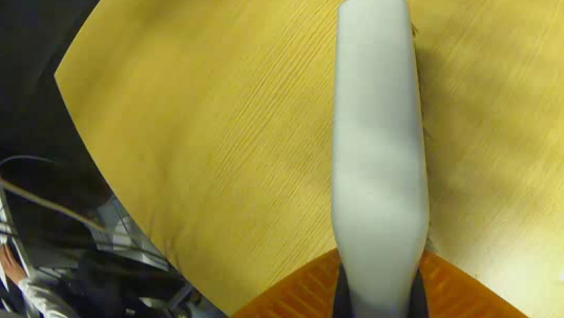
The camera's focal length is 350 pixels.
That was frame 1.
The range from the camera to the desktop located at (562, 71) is 0.197m.
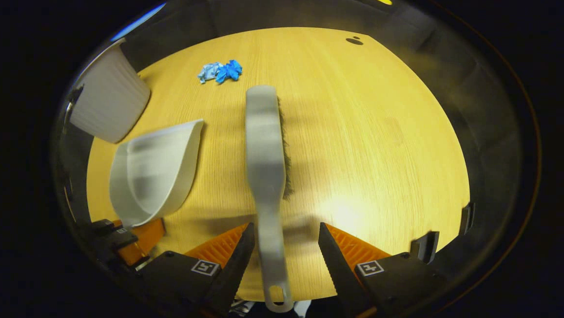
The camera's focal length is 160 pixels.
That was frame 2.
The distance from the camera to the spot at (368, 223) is 0.159m.
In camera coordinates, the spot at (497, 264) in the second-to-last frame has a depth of 0.218m.
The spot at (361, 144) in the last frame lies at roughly 0.191m from the camera.
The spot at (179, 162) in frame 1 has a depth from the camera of 0.376m.
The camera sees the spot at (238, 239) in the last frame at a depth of 0.110m.
